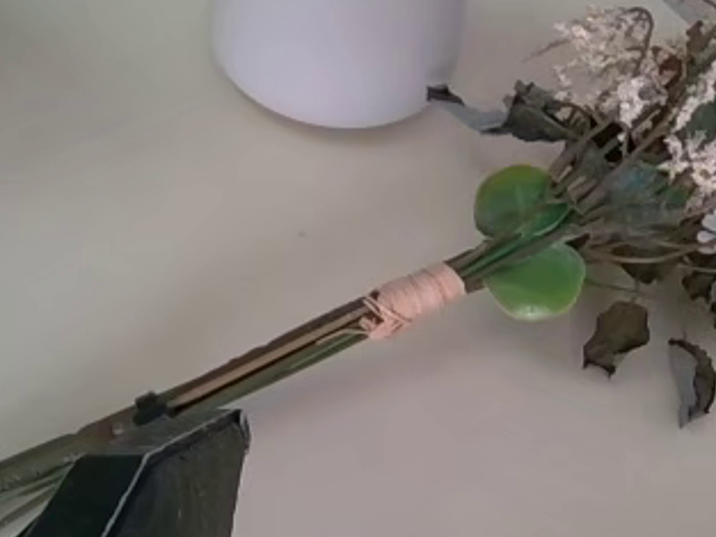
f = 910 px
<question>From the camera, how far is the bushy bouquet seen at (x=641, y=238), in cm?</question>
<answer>25.4 cm, roughly.</answer>
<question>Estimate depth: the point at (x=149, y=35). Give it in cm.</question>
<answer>About 31.8 cm.</answer>
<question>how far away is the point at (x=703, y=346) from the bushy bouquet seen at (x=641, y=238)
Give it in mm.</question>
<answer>Somewhere around 47 mm.</answer>
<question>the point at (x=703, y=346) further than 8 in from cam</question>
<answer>Yes</answer>
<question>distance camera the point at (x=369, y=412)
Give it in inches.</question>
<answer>Its depth is about 9.6 in.</answer>
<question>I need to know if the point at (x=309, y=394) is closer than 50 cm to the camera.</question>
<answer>Yes</answer>
